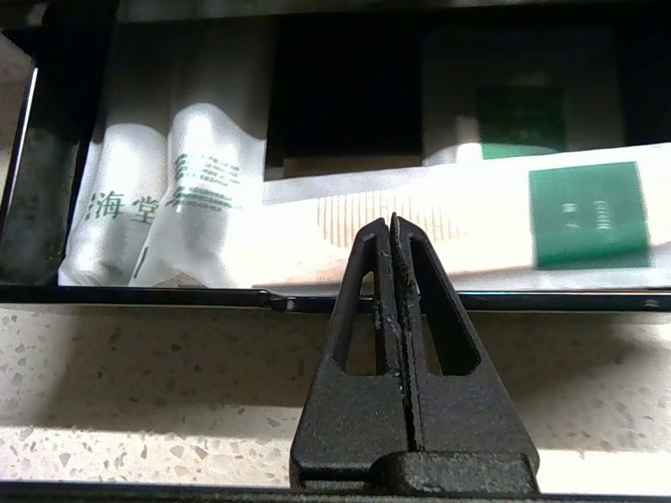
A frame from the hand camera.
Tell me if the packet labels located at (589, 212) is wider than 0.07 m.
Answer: No
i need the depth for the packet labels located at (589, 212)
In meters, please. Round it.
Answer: 0.12 m
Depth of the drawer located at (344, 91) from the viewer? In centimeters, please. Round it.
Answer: 16 cm
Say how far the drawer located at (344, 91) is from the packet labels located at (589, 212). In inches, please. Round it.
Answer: 4 in
